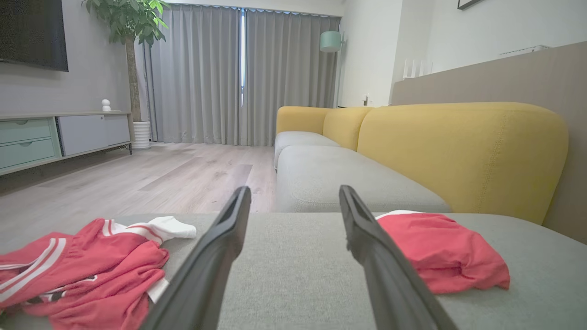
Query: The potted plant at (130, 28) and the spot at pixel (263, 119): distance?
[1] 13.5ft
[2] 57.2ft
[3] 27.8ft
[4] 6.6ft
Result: [4] 6.6ft
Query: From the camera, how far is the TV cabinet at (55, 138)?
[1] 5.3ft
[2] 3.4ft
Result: [1] 5.3ft
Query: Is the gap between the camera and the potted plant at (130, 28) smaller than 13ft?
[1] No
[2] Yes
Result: [2] Yes
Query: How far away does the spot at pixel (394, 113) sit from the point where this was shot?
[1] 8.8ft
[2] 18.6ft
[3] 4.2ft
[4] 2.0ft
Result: [3] 4.2ft
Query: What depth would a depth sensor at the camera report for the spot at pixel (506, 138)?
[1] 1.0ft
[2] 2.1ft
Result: [2] 2.1ft
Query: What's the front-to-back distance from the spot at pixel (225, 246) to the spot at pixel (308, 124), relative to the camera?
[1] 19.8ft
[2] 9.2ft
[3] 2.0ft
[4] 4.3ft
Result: [2] 9.2ft
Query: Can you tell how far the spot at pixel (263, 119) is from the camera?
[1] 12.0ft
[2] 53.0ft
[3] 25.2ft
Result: [1] 12.0ft
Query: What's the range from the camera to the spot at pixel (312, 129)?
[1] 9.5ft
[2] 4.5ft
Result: [1] 9.5ft
